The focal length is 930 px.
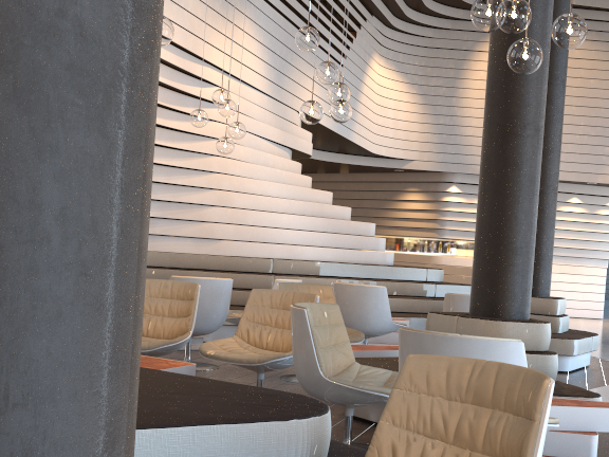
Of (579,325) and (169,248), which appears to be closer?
(169,248)

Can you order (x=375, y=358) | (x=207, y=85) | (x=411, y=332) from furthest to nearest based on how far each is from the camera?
(x=207, y=85)
(x=375, y=358)
(x=411, y=332)

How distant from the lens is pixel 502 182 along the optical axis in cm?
558

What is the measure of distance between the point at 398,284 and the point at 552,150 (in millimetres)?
2511

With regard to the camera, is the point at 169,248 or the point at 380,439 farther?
the point at 169,248

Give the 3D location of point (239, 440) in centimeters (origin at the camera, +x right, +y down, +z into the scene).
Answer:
(-18, 60, 264)

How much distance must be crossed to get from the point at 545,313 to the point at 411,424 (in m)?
7.19

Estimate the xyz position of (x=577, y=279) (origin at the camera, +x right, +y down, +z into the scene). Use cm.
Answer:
(571, 107, 1910)

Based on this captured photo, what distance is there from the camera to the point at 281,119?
39.6ft

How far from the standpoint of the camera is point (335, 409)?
20.1 feet

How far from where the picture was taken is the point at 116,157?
1.80ft

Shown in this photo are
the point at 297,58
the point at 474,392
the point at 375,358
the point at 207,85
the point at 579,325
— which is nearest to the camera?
the point at 474,392

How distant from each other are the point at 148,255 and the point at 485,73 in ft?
32.4

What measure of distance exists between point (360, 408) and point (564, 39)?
2646mm

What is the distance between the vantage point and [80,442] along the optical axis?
531mm

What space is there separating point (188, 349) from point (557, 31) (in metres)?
4.58

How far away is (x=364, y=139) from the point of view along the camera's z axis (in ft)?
53.9

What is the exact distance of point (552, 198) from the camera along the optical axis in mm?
9816

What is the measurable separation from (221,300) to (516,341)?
173 inches

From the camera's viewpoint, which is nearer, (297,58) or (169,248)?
(169,248)

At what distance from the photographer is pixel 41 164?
19.6 inches

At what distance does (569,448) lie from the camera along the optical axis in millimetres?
4401

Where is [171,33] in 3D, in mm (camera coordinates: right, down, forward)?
(-697, -1030, 5069)
